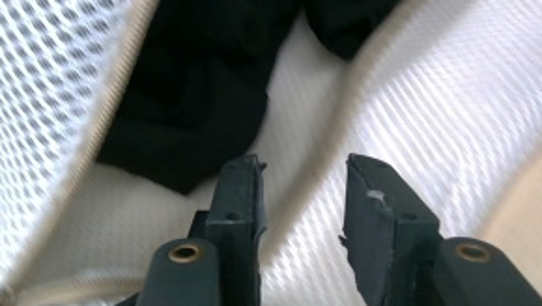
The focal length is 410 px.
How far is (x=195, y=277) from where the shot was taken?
0.064m

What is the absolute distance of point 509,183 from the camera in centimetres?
14.4

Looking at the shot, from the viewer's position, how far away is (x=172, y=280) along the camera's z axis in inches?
2.48

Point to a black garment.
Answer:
(221, 77)

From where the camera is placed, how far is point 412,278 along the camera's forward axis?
0.232 ft

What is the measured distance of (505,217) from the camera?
0.143 metres

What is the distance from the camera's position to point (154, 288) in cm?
6.1

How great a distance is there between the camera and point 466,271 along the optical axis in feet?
0.197
